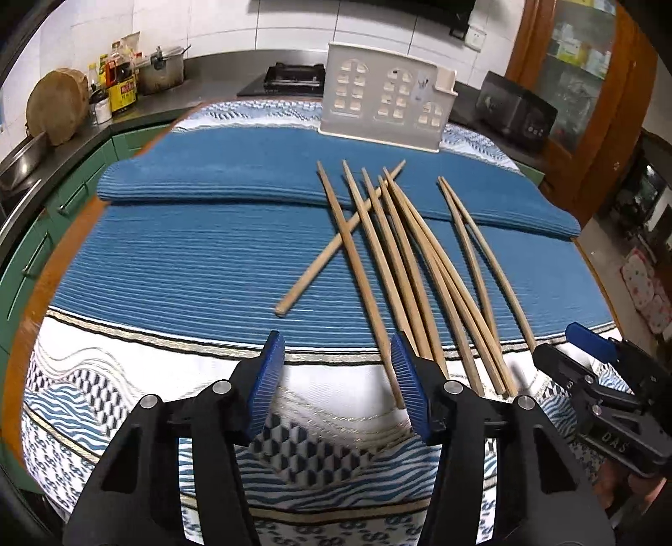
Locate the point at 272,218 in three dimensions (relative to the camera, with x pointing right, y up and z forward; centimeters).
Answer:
(-5.8, 4.7, 22.2)

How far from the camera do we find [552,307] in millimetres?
202

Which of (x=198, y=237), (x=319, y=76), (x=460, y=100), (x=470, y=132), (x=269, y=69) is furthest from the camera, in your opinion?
(x=460, y=100)

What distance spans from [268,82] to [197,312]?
81.0cm

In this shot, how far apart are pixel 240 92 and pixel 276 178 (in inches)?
22.49

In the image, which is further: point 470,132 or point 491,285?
point 470,132

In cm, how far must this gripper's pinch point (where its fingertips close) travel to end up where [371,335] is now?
4.1

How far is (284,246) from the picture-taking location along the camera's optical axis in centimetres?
20.3

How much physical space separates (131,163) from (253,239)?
0.219m

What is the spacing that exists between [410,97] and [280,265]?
289 mm

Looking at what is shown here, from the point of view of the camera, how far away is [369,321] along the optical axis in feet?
0.560

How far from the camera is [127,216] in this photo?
0.201 meters

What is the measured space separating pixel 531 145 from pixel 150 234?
1.111m

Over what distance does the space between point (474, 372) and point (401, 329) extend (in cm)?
6.2

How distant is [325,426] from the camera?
12.4cm

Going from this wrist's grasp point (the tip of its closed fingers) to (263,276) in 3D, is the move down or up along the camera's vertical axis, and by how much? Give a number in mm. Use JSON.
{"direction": "up", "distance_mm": 31}

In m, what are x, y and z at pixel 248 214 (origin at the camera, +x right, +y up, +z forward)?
(-0.082, 0.051, 0.221)

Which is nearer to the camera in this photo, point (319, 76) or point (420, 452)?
point (420, 452)

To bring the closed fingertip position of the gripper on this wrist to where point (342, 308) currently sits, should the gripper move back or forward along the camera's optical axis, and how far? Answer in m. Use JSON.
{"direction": "forward", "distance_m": 0.044}

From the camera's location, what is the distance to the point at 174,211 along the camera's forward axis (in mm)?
213

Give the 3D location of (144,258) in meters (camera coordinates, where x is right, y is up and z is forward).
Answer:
(-0.165, 0.011, 0.174)

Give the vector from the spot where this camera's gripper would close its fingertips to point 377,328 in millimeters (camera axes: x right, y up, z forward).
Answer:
(25, -1, 31)

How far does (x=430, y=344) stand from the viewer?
16.0 cm

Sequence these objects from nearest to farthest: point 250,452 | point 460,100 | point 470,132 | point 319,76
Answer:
point 250,452 → point 470,132 → point 319,76 → point 460,100

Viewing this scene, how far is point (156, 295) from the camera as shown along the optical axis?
0.514 ft

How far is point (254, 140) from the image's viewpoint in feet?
0.999

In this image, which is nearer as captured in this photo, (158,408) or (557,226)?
(158,408)
